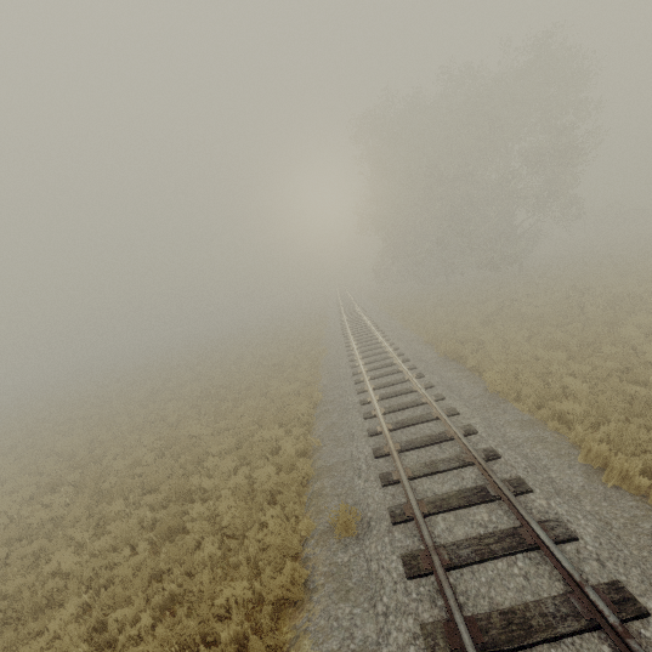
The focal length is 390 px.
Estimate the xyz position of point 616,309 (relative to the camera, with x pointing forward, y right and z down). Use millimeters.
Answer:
(16974, 12569, -678)

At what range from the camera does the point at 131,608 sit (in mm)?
6857

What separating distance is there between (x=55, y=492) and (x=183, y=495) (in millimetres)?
6890

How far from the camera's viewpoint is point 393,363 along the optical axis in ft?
53.6

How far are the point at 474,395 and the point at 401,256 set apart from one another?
33.4 meters

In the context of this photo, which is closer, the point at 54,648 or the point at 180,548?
the point at 54,648

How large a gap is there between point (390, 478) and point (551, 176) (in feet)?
103

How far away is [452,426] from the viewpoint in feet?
30.1

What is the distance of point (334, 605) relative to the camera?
552 centimetres

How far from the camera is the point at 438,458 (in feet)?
27.6

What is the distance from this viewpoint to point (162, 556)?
803 cm

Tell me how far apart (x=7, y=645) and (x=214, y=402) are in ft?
42.0

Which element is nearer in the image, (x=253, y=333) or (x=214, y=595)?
(x=214, y=595)

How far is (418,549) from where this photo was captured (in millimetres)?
5975

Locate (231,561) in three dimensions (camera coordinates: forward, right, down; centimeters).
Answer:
(758, -192, 477)

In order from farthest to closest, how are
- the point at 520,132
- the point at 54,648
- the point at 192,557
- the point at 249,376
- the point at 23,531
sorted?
the point at 520,132, the point at 249,376, the point at 23,531, the point at 192,557, the point at 54,648

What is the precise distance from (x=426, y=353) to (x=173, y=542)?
40.1ft

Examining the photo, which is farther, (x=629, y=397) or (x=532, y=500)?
(x=629, y=397)

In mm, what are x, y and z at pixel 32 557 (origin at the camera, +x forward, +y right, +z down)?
(9284, -7284, 5767)

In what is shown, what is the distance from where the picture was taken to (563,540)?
538 centimetres

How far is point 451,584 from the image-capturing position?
16.8 ft

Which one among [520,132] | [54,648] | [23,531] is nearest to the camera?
[54,648]
